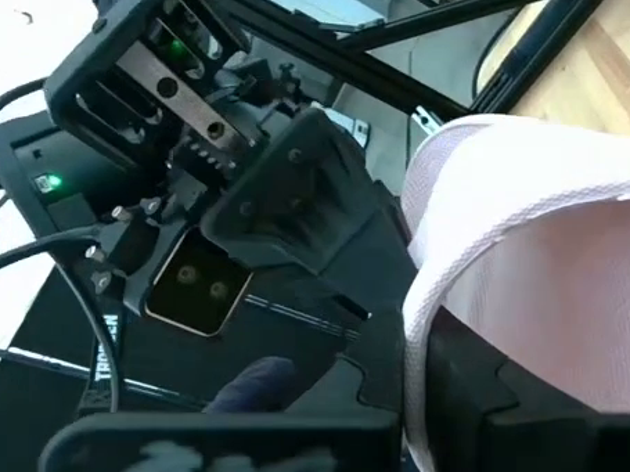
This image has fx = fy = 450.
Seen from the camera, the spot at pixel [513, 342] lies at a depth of 0.14m.
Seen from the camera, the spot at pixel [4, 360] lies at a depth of 1.67m.
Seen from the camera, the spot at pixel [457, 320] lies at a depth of 0.09m.
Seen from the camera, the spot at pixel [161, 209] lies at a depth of 0.19m.
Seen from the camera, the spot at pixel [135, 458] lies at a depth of 0.04m.
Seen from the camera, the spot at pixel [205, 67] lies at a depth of 0.15m.
